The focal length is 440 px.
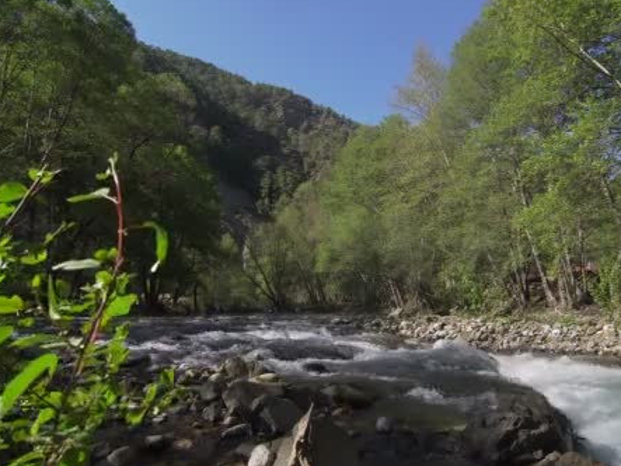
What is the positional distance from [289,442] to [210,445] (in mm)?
1335

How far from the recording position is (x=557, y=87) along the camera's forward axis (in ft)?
32.1

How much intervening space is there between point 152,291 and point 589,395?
84.7ft

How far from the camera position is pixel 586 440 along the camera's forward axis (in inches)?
201

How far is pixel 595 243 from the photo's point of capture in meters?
13.0

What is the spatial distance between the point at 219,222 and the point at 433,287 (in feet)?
50.3

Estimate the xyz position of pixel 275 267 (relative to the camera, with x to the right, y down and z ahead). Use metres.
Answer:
(-2.81, 2.84, 36.58)

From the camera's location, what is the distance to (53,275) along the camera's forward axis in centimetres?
91

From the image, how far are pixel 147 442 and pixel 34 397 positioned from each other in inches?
201

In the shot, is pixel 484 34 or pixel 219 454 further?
pixel 484 34

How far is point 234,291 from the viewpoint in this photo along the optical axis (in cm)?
4147

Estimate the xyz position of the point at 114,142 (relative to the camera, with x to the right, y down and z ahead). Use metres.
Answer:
(-7.39, -3.45, 17.37)

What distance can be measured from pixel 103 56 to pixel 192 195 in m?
12.7

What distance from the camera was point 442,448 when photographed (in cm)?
486

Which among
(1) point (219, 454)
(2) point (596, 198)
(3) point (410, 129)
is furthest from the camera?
(3) point (410, 129)

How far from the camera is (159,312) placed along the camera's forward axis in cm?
2820

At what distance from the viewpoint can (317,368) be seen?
9095mm

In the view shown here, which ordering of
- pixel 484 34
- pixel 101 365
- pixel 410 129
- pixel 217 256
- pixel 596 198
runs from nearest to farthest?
pixel 101 365 → pixel 596 198 → pixel 484 34 → pixel 410 129 → pixel 217 256

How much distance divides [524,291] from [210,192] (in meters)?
20.3

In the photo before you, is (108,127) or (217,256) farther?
(217,256)

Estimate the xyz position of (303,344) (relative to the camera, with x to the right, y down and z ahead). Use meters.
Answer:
(-0.16, 3.05, 12.00)

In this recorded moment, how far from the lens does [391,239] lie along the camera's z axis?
2157 cm

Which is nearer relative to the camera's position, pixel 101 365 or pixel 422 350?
pixel 101 365
